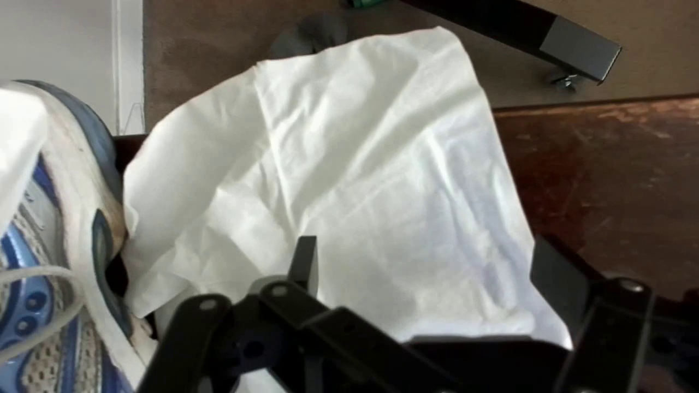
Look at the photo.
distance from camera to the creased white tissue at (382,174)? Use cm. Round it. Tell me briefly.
Maybe 18 centimetres.
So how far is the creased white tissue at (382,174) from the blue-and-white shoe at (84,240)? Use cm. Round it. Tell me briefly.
Somewhere around 14 centimetres.
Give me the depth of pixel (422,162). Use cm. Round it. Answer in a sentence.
It's 18 centimetres away.
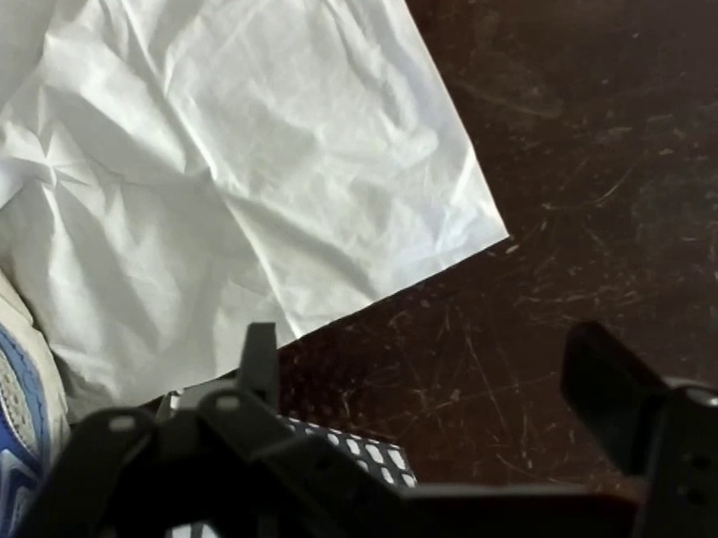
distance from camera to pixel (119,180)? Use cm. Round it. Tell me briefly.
Maybe 24 centimetres.
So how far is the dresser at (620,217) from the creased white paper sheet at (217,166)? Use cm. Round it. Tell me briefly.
Somewhere around 17 centimetres.
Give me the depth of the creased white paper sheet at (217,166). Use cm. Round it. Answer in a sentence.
It's 24 centimetres away.
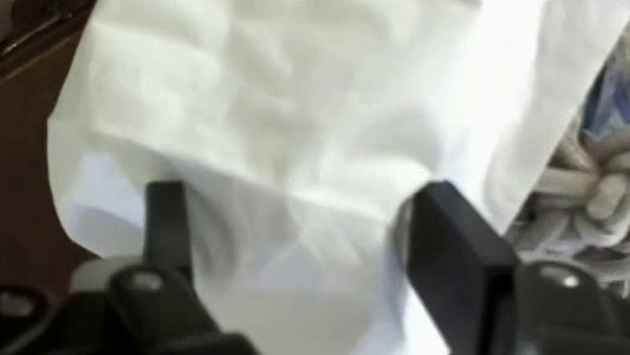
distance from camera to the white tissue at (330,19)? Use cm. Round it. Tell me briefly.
Maybe 16 centimetres.
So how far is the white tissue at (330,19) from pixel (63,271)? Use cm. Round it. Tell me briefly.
Somewhere around 20 centimetres.
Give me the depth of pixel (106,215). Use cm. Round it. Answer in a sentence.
It's 16 centimetres away.
